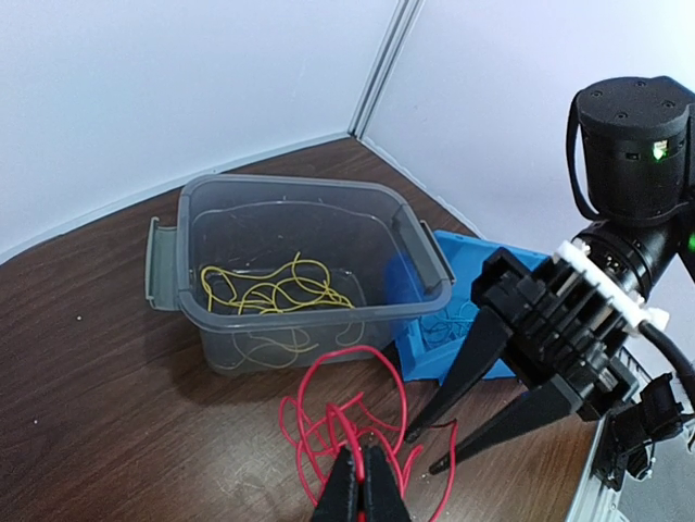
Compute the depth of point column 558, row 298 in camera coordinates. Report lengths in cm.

~15.7 cm.

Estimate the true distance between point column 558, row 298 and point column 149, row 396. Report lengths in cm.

~34.5 cm.

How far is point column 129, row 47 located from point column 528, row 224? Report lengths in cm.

~69.9 cm.

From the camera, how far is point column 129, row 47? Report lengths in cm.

~30.8 cm.

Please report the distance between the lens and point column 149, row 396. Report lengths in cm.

~29.9 cm.

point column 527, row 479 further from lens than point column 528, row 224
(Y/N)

N.

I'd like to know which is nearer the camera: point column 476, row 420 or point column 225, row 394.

Point column 225, row 394.

